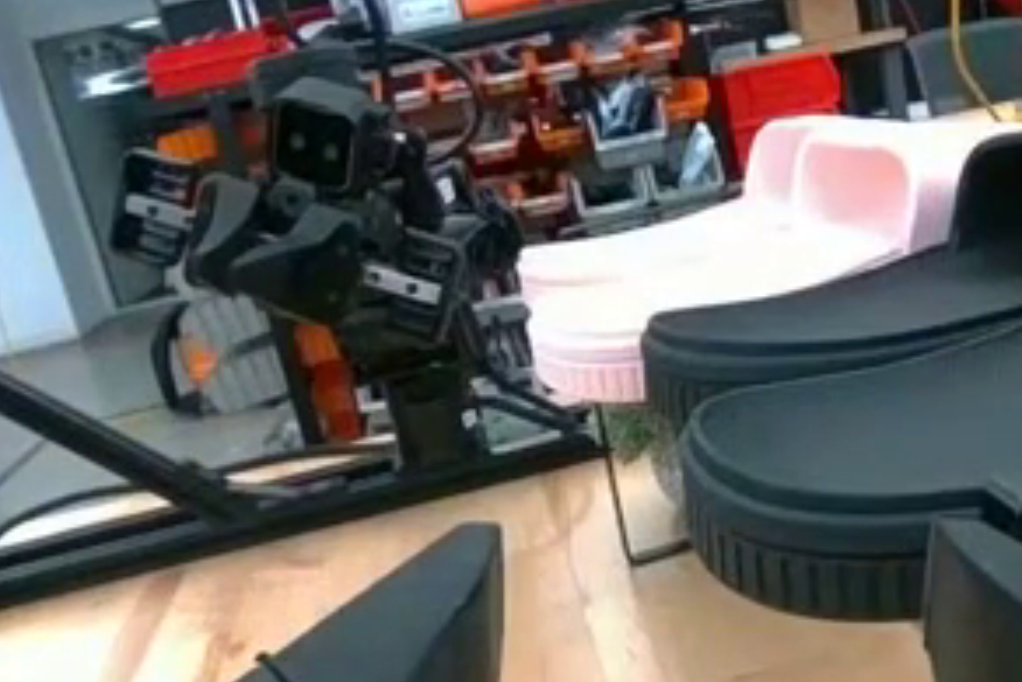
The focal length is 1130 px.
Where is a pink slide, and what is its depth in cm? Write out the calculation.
Location: (841, 208)
Opposite edges: (534, 352), (959, 130)
Size in the image = sqrt((959 - 534)^2 + (352 - 130)^2) = 479 px
True size: about 16.4 cm
Distance from the camera = focal length * true size / size in the image = 1130 * 16.4 / 479 = 38.7 cm
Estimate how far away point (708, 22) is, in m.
2.437
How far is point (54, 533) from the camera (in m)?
0.790
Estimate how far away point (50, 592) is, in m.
0.735
